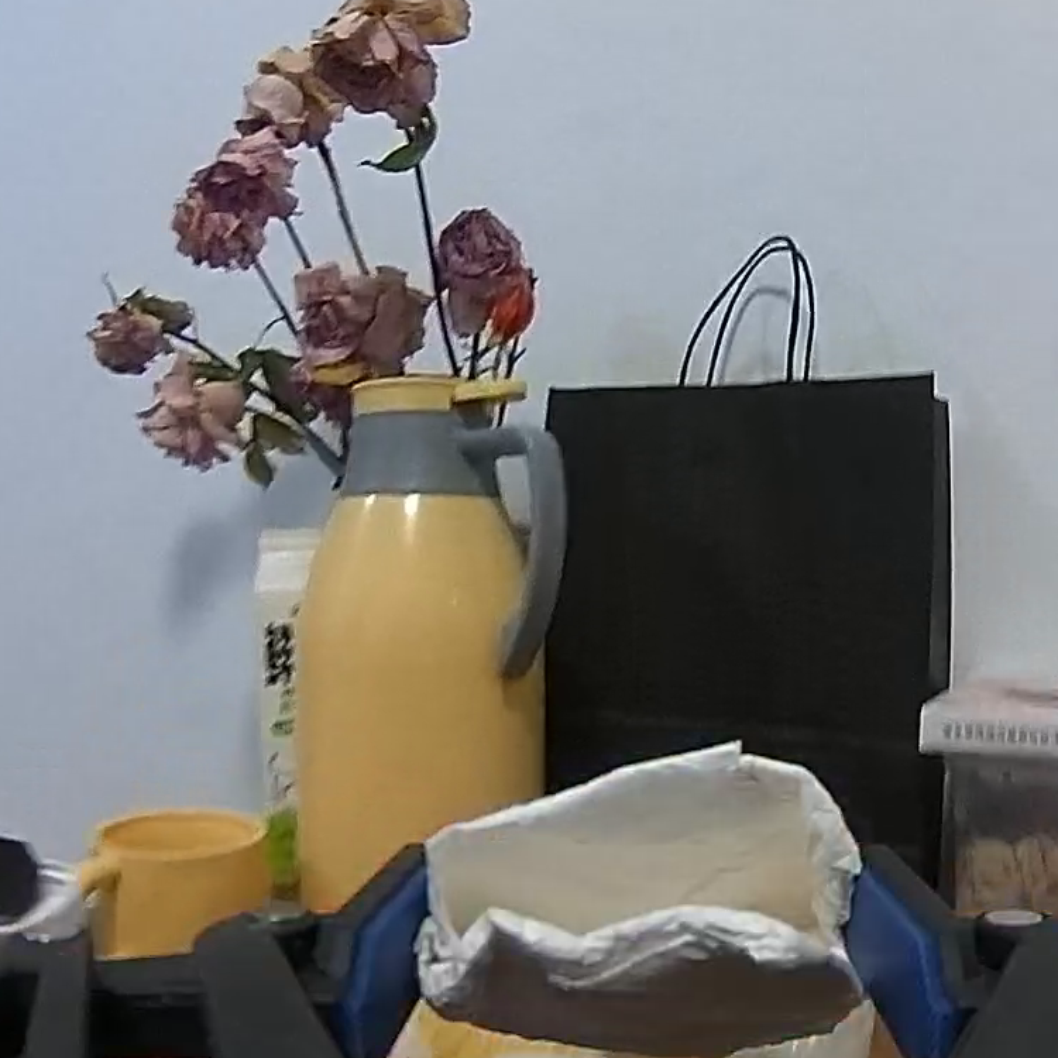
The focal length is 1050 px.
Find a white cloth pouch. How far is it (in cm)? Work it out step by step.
Location: (665, 909)
Edges: (639, 765), (639, 1053)
Size in pixels = 1053 − 765 = 288 px
Actual size ≈ 3.8 cm
Distance from the camera = focal length × actual size / size in pixels = 1050 × 3.8 / 288 = 13.9 cm
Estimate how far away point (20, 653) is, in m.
1.032
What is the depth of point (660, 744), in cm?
63.1
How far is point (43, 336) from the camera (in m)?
0.999
